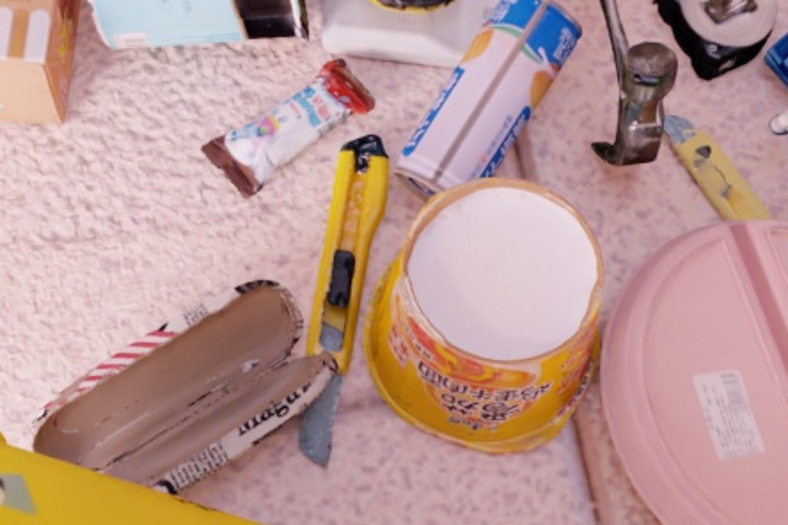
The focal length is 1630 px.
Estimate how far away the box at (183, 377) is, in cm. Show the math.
Edges: (35, 453), (290, 291)
Real size parallel to the image plane ≈ 16.2 cm
Size in the image = sqrt((290 - 35)^2 + (453 - 291)^2) = 302 px
Distance = focal length * real size / size in the image = 1630 * 16.2 / 302 = 87.4 cm
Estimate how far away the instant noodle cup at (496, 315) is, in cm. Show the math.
Edges: (482, 178), (482, 451)
Real size parallel to the image plane ≈ 15.1 cm
Size in the image = 451 - 178 = 273 px
Distance = focal length * real size / size in the image = 1630 * 15.1 / 273 = 90.2 cm
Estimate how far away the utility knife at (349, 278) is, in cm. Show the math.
Edges: (370, 134), (311, 461)
Real size parallel to the image plane ≈ 19.2 cm
Size in the image = sqrt((370 - 311)^2 + (461 - 134)^2) = 332 px
Distance = focal length * real size / size in the image = 1630 * 19.2 / 332 = 94.3 cm
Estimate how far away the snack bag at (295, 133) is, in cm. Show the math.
Edges: (223, 173), (356, 77)
Real size parallel to the image plane ≈ 9.8 cm
Size in the image = sqrt((356 - 223)^2 + (173 - 77)^2) = 164 px
Distance = focal length * real size / size in the image = 1630 * 9.8 / 164 = 97.4 cm
